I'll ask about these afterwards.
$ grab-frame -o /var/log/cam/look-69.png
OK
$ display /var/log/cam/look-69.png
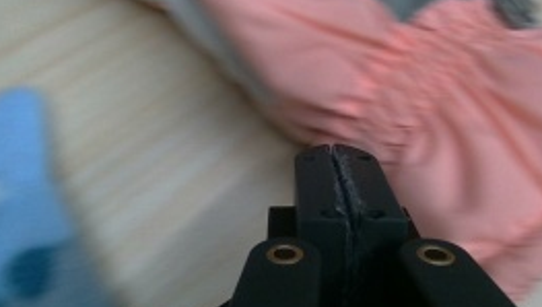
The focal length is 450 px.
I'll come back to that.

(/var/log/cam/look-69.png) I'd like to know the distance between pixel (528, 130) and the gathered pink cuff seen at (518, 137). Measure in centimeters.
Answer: 0.3 centimeters
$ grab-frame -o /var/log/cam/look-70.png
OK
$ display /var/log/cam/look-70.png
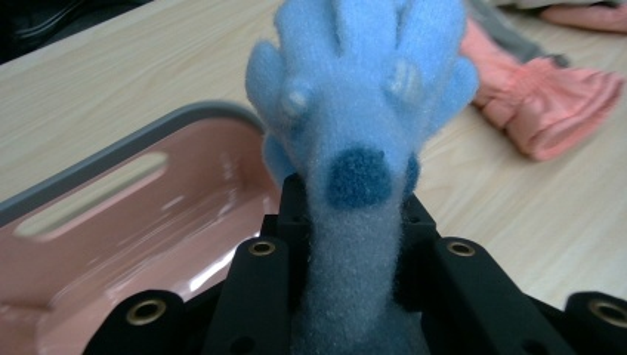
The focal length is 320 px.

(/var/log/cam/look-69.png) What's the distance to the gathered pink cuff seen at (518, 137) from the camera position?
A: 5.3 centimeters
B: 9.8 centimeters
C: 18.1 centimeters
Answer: B
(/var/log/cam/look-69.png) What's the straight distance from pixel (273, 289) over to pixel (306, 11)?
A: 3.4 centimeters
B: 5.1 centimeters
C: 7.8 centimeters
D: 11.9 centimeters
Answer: C
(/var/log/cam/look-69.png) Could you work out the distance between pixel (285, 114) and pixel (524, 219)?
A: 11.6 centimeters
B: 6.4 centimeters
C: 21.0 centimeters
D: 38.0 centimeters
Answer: B
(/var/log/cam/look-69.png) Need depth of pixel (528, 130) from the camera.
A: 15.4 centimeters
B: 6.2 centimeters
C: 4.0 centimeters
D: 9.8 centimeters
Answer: D
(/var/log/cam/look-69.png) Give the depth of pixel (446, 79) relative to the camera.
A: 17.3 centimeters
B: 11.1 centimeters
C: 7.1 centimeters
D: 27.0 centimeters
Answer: B
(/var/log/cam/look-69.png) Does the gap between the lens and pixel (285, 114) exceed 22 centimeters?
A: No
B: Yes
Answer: A
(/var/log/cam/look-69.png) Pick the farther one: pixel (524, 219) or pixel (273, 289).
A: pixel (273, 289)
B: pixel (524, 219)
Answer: B
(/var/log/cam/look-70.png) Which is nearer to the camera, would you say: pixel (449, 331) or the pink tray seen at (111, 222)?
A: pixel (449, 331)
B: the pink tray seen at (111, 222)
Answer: A
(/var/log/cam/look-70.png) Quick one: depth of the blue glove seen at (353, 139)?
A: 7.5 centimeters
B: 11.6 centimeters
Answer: A
